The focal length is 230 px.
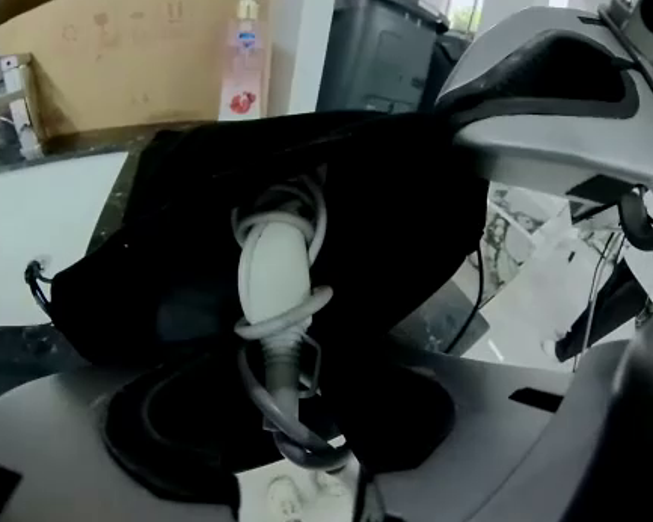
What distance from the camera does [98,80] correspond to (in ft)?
0.592

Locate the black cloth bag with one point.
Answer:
[403, 190]

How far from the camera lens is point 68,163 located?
181 mm

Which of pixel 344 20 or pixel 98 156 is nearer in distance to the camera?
pixel 98 156

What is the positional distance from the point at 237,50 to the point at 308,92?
0.413m

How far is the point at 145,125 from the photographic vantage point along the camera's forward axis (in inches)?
11.27

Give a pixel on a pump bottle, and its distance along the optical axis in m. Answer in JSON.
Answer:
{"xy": [245, 50], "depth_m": 0.239}

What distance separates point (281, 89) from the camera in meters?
0.604

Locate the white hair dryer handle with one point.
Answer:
(270, 269)

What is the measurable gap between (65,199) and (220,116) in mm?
274

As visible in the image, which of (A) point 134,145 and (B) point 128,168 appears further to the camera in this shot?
(A) point 134,145

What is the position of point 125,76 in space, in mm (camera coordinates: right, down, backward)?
(-316, -299, -203)

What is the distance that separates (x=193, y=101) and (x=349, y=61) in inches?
26.16

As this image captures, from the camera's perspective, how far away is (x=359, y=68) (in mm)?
675

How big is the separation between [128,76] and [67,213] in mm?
277

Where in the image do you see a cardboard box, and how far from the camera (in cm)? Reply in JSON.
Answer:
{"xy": [133, 41], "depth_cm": 16.7}

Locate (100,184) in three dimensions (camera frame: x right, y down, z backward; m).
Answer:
(-0.265, -0.083, -0.177)

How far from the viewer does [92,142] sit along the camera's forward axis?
0.218m

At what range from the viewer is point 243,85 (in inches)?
11.05

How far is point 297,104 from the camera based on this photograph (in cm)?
60.0

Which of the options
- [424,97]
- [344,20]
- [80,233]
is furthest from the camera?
[424,97]

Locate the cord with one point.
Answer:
(279,389)
